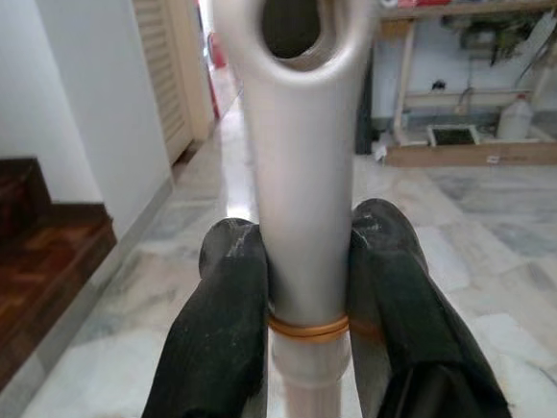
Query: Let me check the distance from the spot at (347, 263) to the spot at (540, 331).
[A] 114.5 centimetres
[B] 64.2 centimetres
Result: [A] 114.5 centimetres
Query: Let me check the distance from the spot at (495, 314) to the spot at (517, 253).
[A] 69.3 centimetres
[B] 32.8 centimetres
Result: [B] 32.8 centimetres
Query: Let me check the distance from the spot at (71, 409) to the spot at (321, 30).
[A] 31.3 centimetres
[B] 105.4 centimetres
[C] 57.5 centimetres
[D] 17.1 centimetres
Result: [B] 105.4 centimetres
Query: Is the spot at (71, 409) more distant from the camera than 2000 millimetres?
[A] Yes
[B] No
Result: [B] No
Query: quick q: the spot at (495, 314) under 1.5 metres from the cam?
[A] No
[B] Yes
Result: [B] Yes
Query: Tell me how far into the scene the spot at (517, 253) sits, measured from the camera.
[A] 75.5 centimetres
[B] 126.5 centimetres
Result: [B] 126.5 centimetres
